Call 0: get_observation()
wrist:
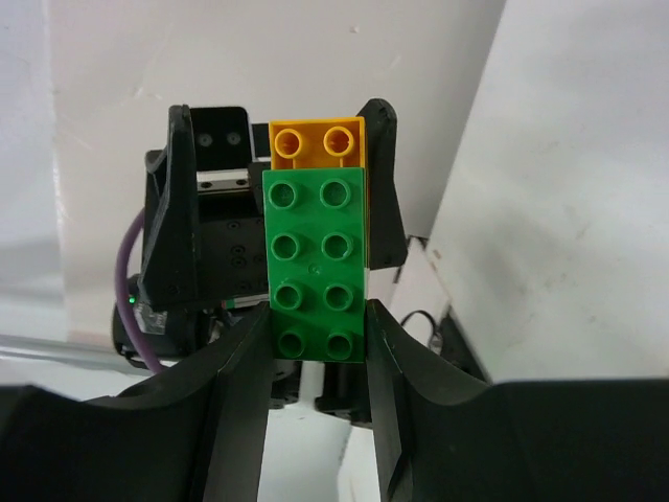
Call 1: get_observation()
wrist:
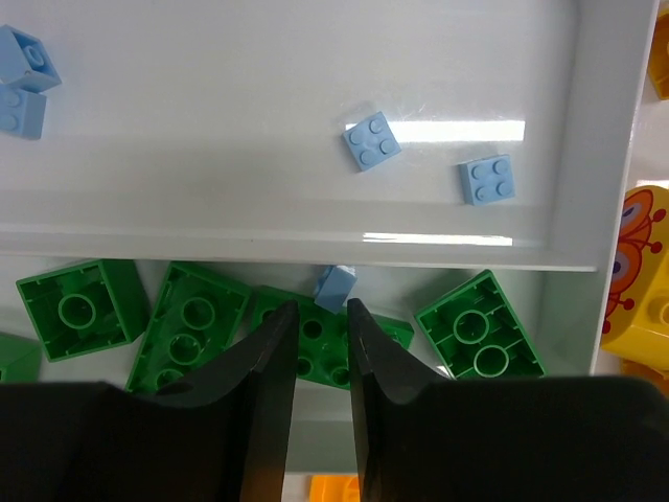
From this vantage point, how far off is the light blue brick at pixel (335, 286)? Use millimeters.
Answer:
154
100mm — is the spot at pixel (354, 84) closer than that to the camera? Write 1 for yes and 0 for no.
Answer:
0
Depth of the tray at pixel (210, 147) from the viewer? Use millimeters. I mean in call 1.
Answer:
156
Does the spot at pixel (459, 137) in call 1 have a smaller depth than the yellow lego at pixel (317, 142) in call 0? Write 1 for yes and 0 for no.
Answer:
0
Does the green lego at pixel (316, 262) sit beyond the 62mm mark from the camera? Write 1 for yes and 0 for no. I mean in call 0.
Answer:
1
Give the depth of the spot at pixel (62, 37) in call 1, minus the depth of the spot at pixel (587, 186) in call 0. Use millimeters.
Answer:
-156
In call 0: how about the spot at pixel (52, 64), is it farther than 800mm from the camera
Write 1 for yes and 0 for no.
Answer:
0
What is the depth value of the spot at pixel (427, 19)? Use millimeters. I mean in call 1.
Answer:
149
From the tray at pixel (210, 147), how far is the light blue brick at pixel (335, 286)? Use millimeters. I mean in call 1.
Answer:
70
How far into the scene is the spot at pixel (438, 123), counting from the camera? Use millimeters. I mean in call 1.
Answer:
157
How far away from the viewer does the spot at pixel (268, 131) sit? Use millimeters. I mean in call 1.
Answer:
155
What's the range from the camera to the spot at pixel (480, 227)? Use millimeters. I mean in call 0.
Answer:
461
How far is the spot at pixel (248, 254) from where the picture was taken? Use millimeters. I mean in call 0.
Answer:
198
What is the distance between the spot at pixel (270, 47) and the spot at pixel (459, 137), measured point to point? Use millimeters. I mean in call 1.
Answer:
78
